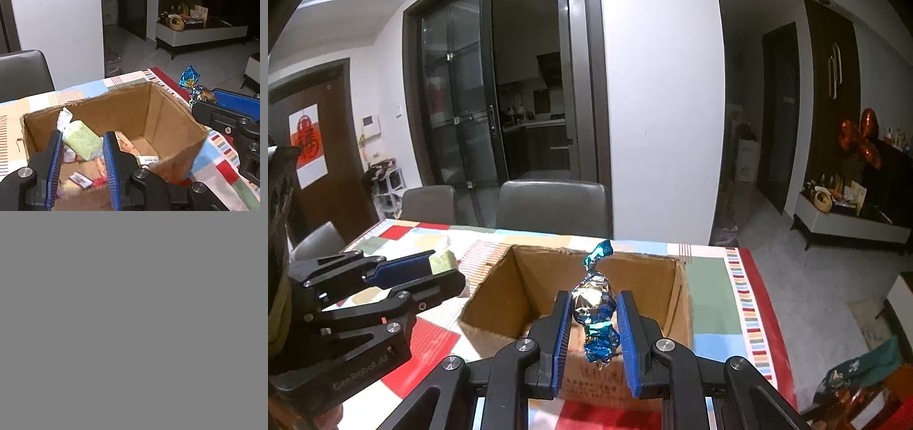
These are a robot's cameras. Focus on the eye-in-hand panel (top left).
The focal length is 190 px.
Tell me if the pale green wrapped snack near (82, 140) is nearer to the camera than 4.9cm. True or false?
false

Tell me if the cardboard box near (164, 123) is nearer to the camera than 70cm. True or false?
true

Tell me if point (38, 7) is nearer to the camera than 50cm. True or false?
false

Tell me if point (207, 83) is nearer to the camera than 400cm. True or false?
true

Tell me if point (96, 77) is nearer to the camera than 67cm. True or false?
false

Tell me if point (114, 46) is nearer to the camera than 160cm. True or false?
false

